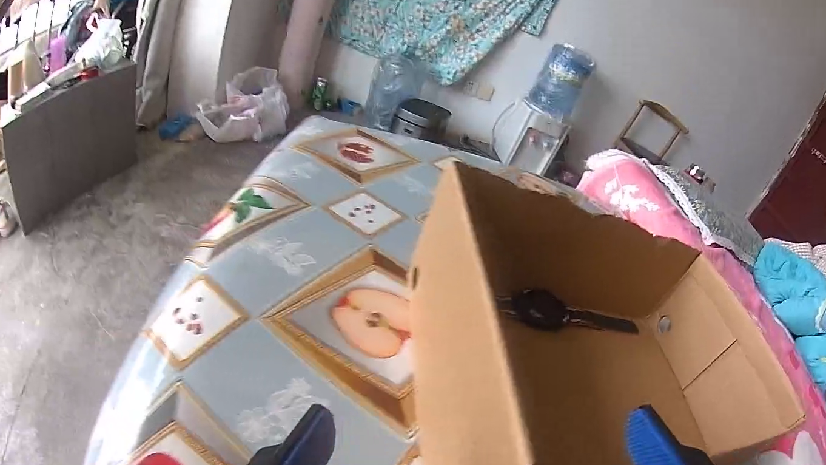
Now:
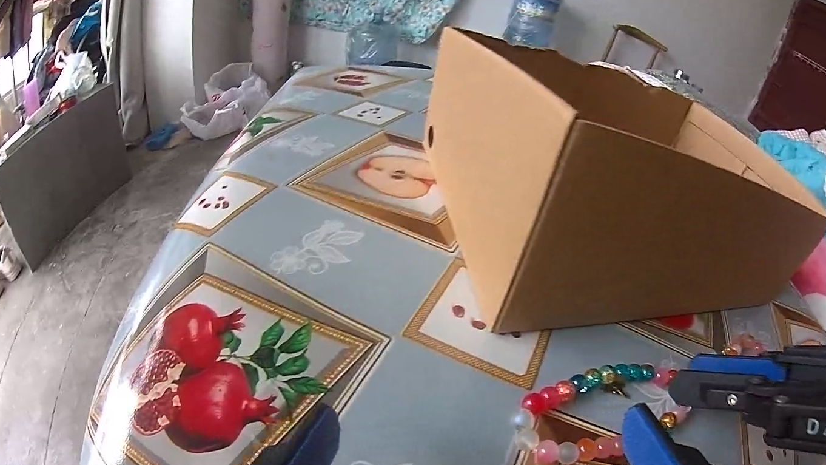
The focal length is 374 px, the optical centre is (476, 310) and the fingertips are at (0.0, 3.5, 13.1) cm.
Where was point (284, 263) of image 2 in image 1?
[250, 427]
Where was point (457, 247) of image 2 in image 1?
[416, 432]
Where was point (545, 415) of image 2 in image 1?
out of view
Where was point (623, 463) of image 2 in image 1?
out of view
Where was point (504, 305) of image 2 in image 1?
out of view
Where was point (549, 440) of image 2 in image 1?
out of view
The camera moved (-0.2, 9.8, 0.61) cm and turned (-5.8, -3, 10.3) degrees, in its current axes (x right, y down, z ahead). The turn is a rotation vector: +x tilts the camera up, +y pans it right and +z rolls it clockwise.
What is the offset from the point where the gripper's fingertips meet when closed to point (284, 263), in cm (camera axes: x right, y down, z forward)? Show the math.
In image 1: (250, 427)
Lens distortion: too large to triangulate
Depth by eye ≈ 18.9 cm
Right of the camera ≈ -10.8 cm
Down from the camera ≈ -2.6 cm
From the fingertips = (right, down, depth) − fingertips = (-10.8, -2.6, 18.9) − (0.0, 3.5, 13.1) = (-10.8, -6.1, 5.8) cm
Would the fingertips close on that exact spot? no
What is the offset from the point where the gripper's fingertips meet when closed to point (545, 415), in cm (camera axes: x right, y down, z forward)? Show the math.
In image 1: out of view, so can't triangulate
Depth by eye ≈ 16.6 cm
Right of the camera ≈ 3.2 cm
Down from the camera ≈ 4.9 cm
From the fingertips = (right, down, depth) − fingertips = (3.2, 4.9, 16.6) − (0.0, 3.5, 13.1) = (3.2, 1.4, 3.5) cm
Would the fingertips close on that exact spot? no
